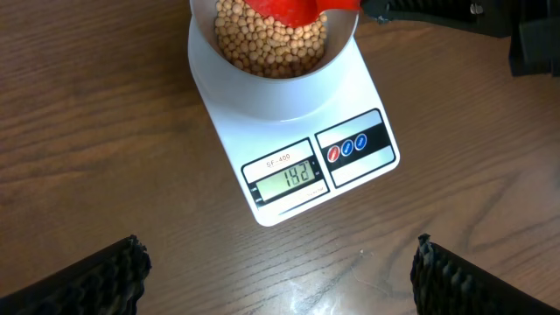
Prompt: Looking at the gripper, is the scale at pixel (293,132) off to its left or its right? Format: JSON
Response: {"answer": "right"}

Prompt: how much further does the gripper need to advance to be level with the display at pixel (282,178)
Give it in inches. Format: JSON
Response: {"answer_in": 6.0}

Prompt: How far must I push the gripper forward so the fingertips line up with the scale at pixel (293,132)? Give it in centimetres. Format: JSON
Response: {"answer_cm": 17.0}

